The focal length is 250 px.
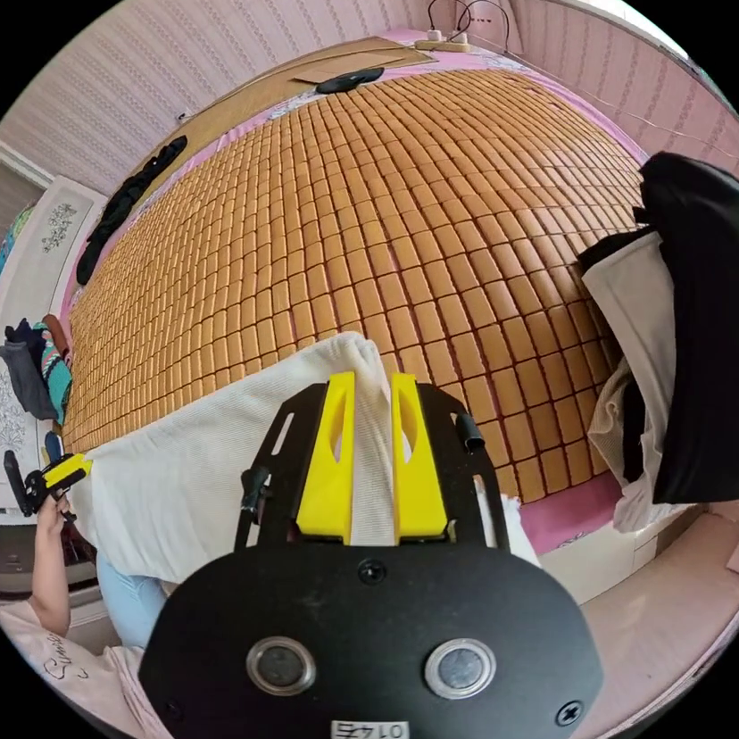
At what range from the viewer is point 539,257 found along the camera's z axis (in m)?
0.183

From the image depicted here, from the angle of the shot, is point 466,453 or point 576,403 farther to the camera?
point 576,403

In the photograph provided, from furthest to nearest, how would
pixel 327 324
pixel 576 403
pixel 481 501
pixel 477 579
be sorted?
pixel 327 324 → pixel 576 403 → pixel 481 501 → pixel 477 579

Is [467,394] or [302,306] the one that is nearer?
[467,394]

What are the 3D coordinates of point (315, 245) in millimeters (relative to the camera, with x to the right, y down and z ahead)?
(-58, -132, 247)

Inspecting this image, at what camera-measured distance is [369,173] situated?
0.253 metres

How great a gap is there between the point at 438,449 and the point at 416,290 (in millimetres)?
164

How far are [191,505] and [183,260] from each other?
0.362 m

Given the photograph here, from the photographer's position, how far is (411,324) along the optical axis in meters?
0.205

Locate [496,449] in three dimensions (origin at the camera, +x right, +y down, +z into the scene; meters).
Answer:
(0.097, 0.060, 0.170)

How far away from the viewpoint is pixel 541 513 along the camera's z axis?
0.496 ft

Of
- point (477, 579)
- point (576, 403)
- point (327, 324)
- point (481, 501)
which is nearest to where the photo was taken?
point (477, 579)

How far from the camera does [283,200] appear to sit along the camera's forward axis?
283 millimetres

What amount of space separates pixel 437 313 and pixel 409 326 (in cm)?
2.7

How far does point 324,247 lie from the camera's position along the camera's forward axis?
24.6cm

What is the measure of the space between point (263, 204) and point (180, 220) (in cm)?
23.4

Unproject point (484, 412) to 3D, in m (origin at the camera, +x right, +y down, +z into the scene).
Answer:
(0.088, 0.033, 0.178)

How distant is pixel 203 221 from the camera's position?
1.061ft

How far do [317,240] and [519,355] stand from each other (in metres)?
0.229

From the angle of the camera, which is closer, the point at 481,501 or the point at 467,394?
the point at 481,501

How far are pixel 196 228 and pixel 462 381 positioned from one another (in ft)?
1.511

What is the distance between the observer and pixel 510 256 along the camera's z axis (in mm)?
191

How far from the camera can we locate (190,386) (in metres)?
0.258
